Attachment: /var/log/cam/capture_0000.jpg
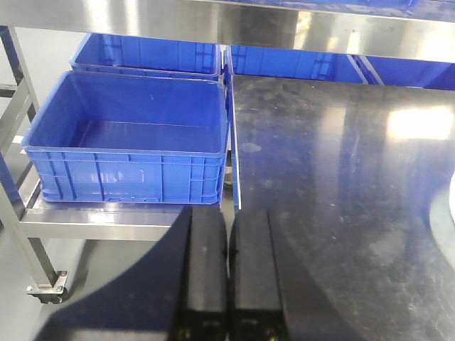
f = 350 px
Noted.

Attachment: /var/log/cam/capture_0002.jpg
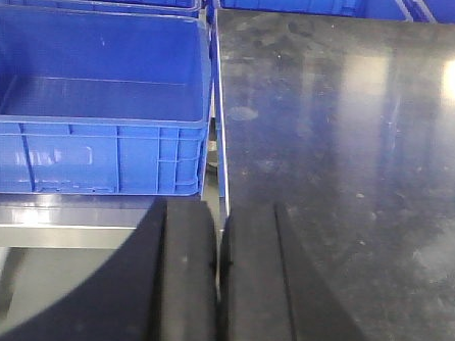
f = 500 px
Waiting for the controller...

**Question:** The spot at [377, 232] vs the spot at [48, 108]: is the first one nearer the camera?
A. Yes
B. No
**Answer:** A

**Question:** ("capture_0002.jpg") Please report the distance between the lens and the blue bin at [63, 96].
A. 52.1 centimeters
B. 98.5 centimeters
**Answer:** B

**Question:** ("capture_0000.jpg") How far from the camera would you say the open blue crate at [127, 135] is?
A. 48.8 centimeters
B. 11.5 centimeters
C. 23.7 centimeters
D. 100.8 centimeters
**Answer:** D

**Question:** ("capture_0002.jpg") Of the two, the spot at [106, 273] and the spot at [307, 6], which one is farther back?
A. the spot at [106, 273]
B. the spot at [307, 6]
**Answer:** B

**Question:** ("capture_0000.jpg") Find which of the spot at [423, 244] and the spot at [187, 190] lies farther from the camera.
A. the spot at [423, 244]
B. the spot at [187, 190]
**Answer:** B

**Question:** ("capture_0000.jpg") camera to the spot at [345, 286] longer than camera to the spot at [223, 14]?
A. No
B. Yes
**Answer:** A

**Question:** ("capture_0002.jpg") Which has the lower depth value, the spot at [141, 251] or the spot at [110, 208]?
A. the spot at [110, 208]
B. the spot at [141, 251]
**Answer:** B

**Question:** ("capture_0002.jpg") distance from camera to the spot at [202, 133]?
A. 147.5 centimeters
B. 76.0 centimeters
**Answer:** B

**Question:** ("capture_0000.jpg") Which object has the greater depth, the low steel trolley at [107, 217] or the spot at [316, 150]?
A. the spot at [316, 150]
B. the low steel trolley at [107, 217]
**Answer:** B

